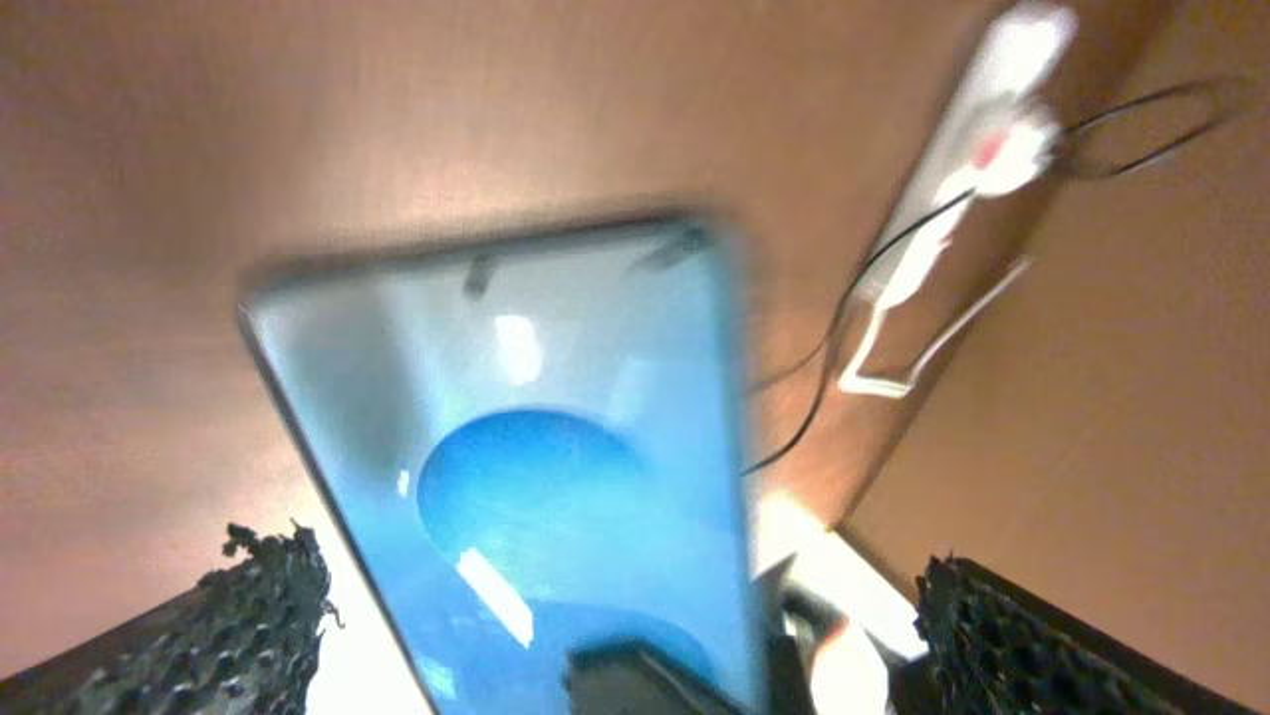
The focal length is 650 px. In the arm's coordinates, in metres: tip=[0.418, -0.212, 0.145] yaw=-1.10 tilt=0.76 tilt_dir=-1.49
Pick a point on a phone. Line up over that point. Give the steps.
Phone: pixel (584, 479)
Where the gripper would land: (555, 507)
Gap right in the image ≈ 0.005 m
Gap up in the image ≈ 0.004 m
Image right, in the arm's axes = (cos(yaw), sin(yaw)) = (cos(-1.10), sin(-1.10)) = (0.454, -0.891)
Image up, in the arm's axes = (-sin(yaw), cos(yaw)) = (0.891, 0.454)
Move = gap right × image right + gap up × image up = 0.005 × (0.454, -0.891) + 0.004 × (0.891, 0.454) = (0.006, -0.003) m
New position = tip + move = (0.418, -0.212) + (0.006, -0.003) = (0.424, -0.215) m
Length of the move = √(0.006² + (-0.003)²) = 0.007 m
Lined up already (within 0.02 m)? 0.007 < 0.02, so yes
